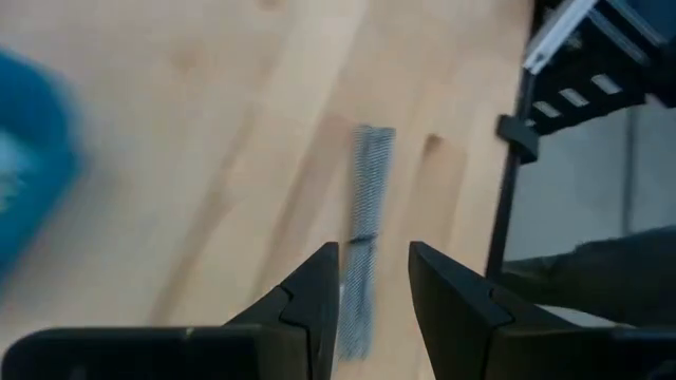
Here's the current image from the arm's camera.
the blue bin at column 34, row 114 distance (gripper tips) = 18.8 centimeters
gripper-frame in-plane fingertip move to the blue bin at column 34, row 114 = left: 16.7 centimeters, then up: 3.4 centimeters
